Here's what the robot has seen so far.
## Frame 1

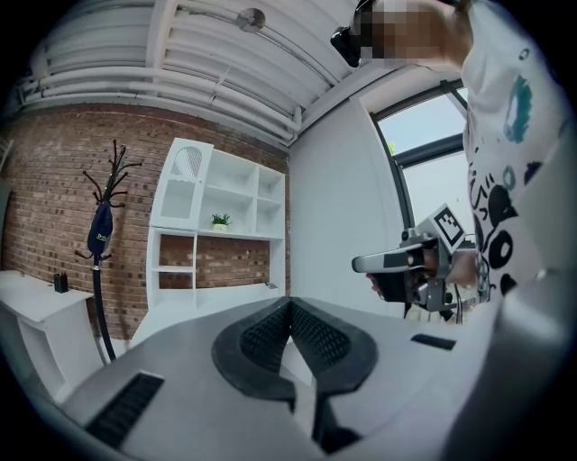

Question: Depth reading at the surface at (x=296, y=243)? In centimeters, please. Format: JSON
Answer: {"answer_cm": 155.5}

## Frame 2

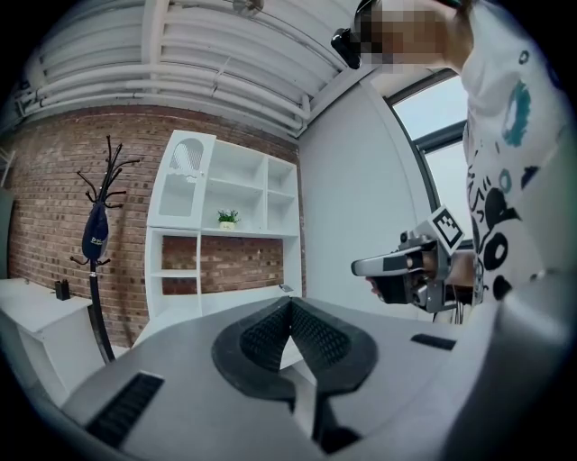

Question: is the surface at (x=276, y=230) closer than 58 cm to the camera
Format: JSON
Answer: {"answer": false}

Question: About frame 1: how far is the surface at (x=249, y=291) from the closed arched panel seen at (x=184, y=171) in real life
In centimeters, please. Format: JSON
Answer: {"answer_cm": 111.2}

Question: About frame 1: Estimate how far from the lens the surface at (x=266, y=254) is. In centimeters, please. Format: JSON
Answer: {"answer_cm": 142.3}

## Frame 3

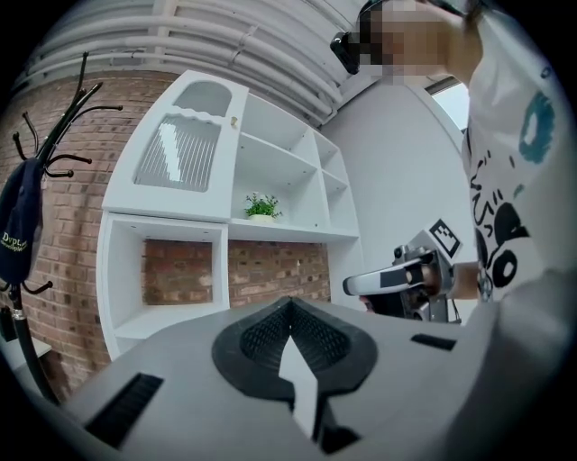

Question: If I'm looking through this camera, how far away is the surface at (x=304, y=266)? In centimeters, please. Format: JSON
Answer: {"answer_cm": 84.3}

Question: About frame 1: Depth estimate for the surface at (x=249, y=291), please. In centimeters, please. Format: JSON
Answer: {"answer_cm": 117.4}

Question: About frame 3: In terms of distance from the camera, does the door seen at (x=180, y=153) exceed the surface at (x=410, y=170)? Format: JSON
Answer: {"answer": false}

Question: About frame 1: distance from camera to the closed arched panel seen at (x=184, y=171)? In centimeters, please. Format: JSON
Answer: {"answer_cm": 75.9}

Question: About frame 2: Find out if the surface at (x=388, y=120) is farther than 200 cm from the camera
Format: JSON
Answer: {"answer": false}

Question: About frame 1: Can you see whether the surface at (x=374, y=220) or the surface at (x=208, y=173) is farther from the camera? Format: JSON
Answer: {"answer": "surface at (x=208, y=173)"}

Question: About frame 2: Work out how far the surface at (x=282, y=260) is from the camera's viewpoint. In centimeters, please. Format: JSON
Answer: {"answer_cm": 131.5}

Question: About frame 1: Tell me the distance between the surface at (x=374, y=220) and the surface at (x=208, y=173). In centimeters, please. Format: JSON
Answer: {"answer_cm": 143.8}

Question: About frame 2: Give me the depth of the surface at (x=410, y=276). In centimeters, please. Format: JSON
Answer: {"answer_cm": 17.7}

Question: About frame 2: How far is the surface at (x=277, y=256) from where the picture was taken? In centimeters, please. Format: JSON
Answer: {"answer_cm": 128.8}

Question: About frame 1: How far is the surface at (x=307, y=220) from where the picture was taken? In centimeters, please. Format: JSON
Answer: {"answer_cm": 145.9}

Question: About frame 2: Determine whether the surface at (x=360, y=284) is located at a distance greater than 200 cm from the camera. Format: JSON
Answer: {"answer": false}

